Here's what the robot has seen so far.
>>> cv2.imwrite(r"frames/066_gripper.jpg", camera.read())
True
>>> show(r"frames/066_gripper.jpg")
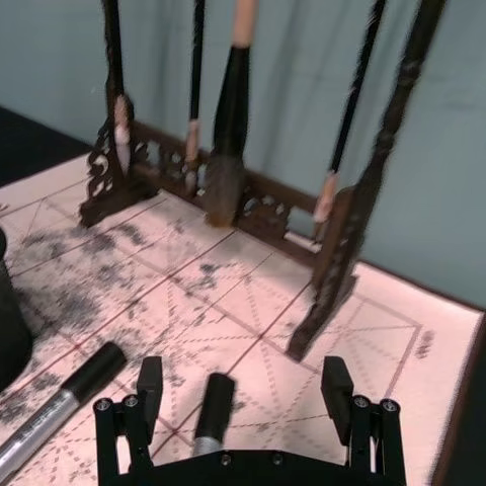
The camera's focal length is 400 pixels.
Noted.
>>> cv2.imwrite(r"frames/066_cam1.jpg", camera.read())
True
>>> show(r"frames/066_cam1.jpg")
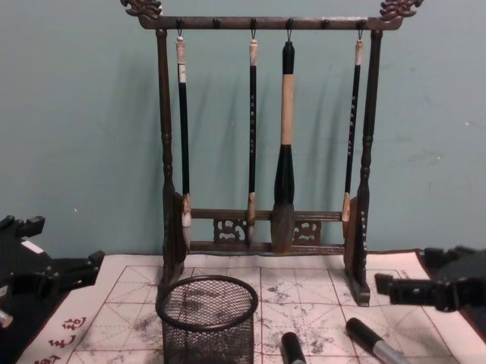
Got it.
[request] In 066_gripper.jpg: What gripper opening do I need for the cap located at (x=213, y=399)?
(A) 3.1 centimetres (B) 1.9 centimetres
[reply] (B)
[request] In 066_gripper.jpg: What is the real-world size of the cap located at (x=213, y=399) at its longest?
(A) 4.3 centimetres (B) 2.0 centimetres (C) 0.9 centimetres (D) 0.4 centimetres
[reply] (A)
